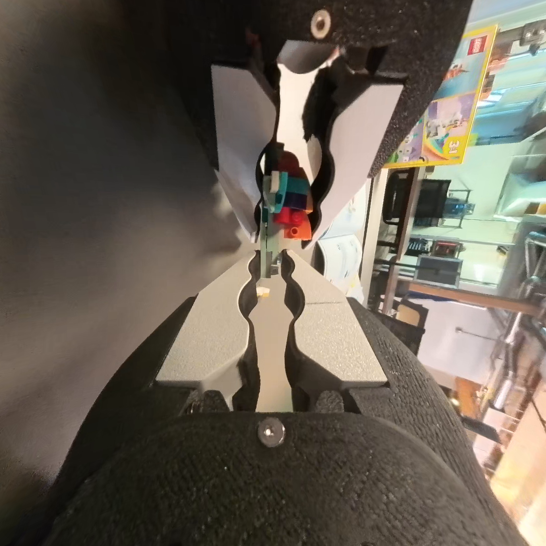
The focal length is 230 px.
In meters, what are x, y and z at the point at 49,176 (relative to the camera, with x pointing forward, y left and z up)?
(0.080, 0.078, 0.034)

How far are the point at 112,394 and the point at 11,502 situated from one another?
84 mm

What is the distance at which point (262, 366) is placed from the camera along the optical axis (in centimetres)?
23.4

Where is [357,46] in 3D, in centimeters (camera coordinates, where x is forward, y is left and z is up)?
(7.3, -2.7, 7.2)

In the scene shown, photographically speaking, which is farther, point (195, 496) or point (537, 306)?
point (537, 306)

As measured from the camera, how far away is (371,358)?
0.07 metres

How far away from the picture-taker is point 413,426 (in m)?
0.05

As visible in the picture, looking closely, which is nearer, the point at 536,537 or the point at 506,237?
the point at 536,537

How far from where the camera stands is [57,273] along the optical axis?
3.41 inches

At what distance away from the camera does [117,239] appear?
0.10 meters

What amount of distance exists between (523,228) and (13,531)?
647.2cm

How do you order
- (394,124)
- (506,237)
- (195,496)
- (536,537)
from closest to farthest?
1. (195,496)
2. (394,124)
3. (536,537)
4. (506,237)

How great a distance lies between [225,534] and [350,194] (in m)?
0.13

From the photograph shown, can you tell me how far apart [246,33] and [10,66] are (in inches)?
2.84

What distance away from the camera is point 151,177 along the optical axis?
4.26 inches

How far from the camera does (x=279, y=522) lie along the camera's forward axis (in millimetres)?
39

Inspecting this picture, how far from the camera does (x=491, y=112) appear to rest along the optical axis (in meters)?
4.85

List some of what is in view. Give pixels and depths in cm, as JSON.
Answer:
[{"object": "plate", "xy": [266, 263], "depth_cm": 13.5}, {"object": "yellow lego box", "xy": [443, 97], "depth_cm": 40.1}, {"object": "model", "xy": [291, 201], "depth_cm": 12.3}]
